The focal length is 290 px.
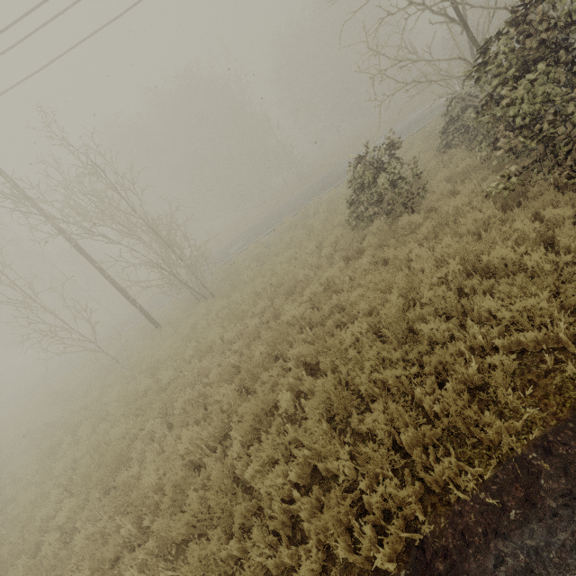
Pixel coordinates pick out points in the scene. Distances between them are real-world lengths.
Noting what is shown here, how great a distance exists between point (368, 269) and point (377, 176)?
9.23ft

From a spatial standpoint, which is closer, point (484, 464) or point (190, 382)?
point (484, 464)

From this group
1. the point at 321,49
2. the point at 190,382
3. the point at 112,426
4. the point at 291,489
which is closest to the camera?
the point at 291,489

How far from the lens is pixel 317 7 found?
1235 inches

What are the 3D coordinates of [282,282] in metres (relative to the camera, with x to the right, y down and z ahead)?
(-0.21, -0.21, 10.52)

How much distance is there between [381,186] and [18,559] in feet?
42.3

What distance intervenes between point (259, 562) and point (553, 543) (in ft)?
10.4

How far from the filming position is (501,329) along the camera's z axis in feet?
14.0

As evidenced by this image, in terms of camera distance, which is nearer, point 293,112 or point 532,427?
point 532,427

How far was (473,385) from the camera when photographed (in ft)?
13.3

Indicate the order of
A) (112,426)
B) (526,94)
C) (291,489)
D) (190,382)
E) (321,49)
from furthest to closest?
(321,49) → (112,426) → (190,382) → (526,94) → (291,489)

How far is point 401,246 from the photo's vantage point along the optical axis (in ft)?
23.2

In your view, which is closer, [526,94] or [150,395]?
[526,94]

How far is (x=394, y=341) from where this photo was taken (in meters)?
5.11

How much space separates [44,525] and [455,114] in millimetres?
16387

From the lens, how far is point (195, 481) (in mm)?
5320

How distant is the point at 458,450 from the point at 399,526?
1.15m

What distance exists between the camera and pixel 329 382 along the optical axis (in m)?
4.63

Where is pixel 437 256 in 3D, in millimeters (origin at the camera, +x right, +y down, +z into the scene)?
(3093, -660, 5945)
